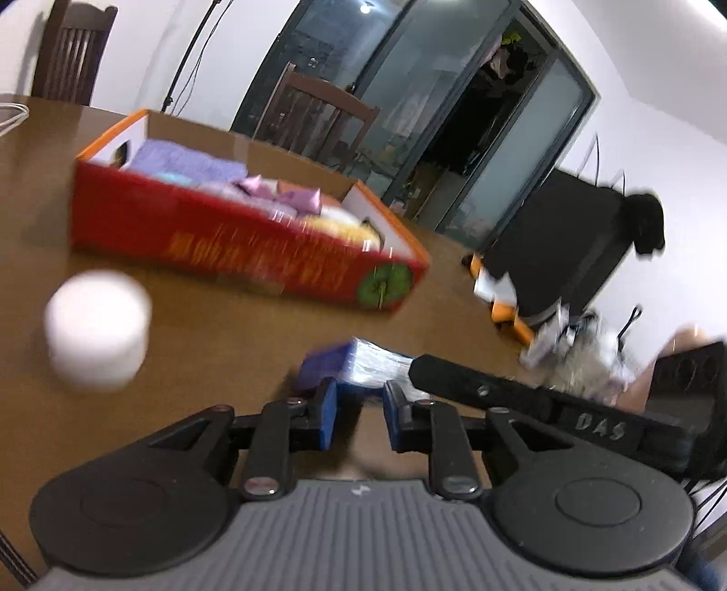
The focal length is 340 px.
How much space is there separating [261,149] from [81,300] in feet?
1.123

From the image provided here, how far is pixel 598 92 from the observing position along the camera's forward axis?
1.944 metres

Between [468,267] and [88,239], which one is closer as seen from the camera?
[88,239]

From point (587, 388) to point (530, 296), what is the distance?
24.0 centimetres

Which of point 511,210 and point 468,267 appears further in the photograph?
point 511,210

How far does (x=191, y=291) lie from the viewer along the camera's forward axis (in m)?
0.230

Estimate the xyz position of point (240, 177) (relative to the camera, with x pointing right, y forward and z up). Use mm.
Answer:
(-144, 365, 151)

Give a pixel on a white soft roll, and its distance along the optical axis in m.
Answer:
(98,330), 0.126 m

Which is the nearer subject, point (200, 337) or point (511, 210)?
point (200, 337)

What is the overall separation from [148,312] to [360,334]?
18.0cm

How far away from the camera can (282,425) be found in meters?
0.086

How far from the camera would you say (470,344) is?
418 mm

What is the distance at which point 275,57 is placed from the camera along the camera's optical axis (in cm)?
146.9

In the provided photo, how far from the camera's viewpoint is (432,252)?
0.674m

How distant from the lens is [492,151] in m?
2.225

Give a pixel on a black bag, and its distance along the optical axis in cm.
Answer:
(559, 255), 58.8 cm

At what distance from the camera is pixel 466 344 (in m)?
0.412

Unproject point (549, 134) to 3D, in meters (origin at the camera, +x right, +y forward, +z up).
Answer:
(1.551, 2.247, 1.407)

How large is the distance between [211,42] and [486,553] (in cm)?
200.6

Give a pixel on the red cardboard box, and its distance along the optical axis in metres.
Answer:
(236, 248), 0.243 metres
